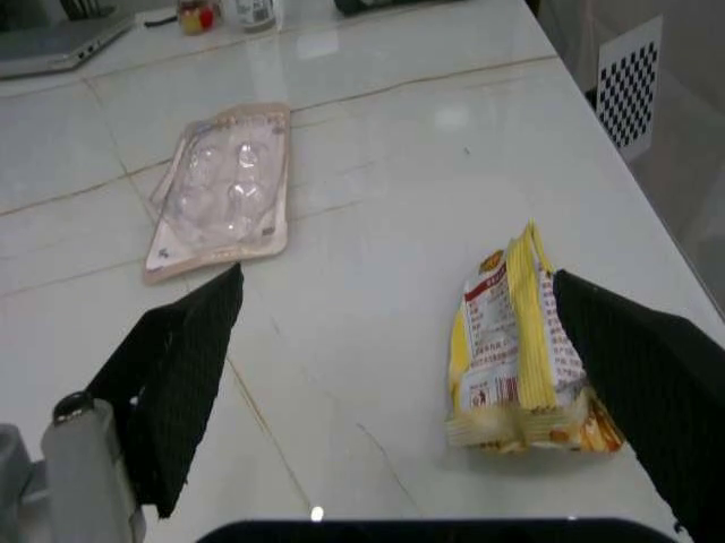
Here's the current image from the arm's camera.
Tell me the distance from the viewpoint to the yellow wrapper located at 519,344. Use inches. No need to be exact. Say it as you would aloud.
six inches
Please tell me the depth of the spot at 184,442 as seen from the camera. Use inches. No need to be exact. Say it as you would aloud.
three inches
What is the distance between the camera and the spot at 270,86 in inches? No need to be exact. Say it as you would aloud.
seventeen inches
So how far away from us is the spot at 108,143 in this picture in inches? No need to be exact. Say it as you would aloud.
sixteen inches
